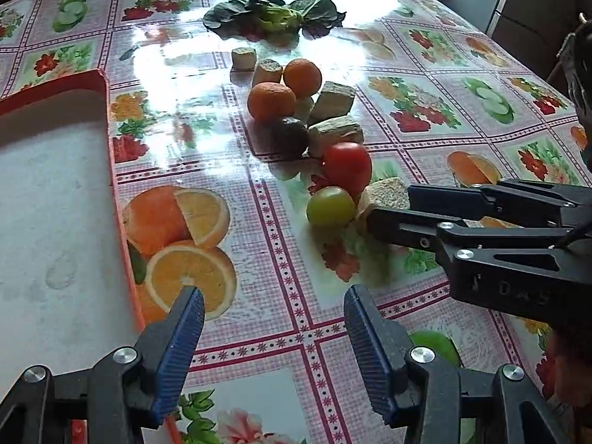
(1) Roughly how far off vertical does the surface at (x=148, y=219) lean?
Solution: approx. 89°
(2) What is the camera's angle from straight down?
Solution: approx. 36°
